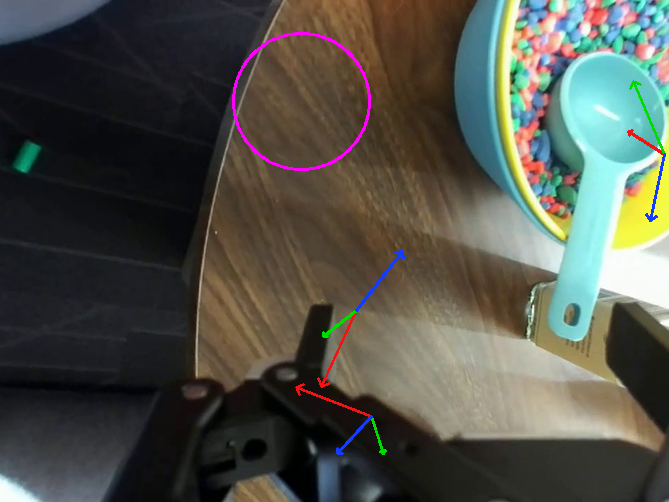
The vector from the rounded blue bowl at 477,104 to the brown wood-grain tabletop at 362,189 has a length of 7.2 cm.
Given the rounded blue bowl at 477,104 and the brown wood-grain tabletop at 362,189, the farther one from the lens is the brown wood-grain tabletop.
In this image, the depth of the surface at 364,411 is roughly 9.4 cm.
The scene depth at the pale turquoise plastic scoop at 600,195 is 22.4 cm.
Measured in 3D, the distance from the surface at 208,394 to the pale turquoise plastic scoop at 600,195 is 19.6 cm.
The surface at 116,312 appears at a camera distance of 126.7 cm.
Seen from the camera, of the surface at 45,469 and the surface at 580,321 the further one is the surface at 45,469.
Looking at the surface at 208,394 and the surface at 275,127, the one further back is the surface at 275,127.
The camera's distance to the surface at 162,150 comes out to 123.3 cm.
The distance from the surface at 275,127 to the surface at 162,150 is 107.7 cm.
